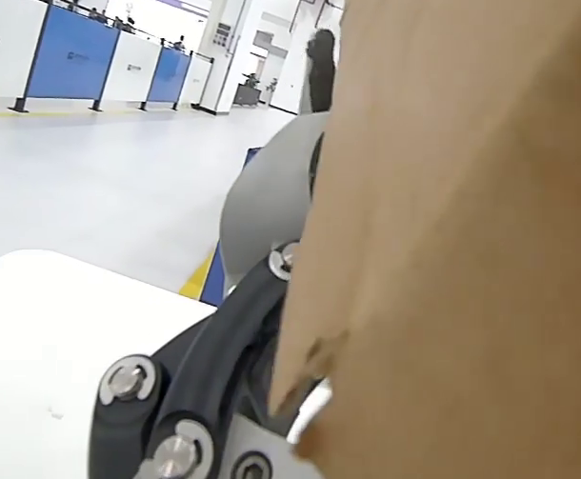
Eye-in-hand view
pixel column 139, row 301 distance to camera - 0.71 meters
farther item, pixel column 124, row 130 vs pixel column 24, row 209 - pixel column 124, row 130
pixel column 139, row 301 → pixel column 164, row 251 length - 1.97 meters
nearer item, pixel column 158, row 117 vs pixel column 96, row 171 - pixel column 96, row 171
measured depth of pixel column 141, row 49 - 5.91 meters
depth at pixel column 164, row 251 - 2.62 meters
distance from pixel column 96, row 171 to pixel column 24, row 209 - 1.00 meters
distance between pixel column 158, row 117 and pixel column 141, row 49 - 0.94 meters
